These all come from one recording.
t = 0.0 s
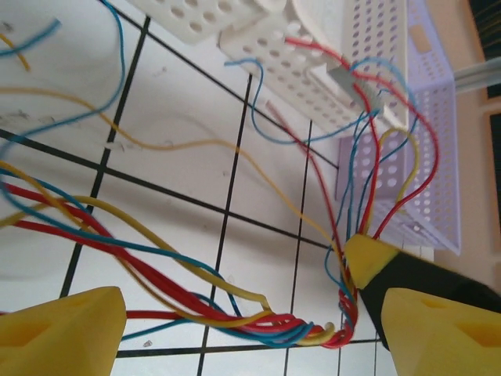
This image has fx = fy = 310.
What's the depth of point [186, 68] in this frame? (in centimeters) 23.0 centimeters.
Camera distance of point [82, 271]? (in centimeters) 16.7 centimeters.
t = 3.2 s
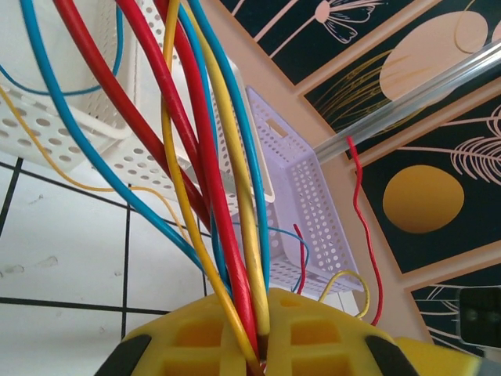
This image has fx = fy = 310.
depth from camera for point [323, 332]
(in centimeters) 7.0 centimeters.
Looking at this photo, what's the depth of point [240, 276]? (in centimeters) 6.1 centimeters.
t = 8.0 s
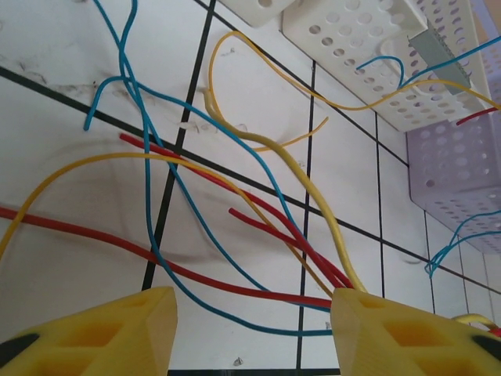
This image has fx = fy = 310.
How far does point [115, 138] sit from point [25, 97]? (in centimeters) 3.5 centimeters.
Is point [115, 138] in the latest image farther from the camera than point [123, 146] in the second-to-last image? Nope.
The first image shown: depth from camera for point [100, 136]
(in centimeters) 18.0 centimeters.
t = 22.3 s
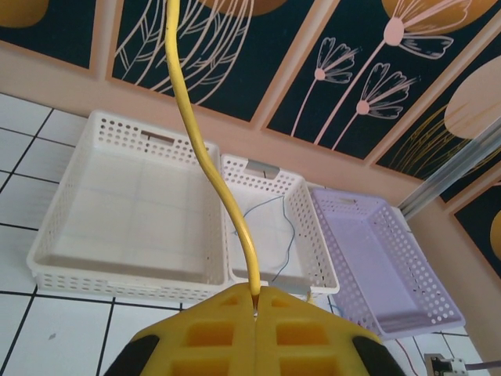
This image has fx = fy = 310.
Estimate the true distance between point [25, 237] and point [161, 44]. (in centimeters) 40.1 centimeters.
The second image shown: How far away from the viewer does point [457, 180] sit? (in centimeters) 73.0 centimeters.
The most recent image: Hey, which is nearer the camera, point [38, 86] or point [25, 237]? Point [25, 237].
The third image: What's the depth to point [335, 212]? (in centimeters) 23.4 centimeters.
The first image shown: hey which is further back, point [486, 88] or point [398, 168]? Point [486, 88].
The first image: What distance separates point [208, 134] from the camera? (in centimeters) 23.9 centimeters.
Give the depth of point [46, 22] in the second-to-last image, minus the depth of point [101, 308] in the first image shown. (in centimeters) 4.7 centimeters.
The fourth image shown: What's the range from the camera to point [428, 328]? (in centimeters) 60.5 centimeters.
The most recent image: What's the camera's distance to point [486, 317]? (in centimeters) 75.4 centimeters.
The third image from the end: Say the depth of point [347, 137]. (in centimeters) 90.4 centimeters.
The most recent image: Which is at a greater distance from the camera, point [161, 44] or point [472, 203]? Point [472, 203].
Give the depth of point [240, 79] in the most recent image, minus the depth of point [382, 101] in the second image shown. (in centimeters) -20.3 centimeters.
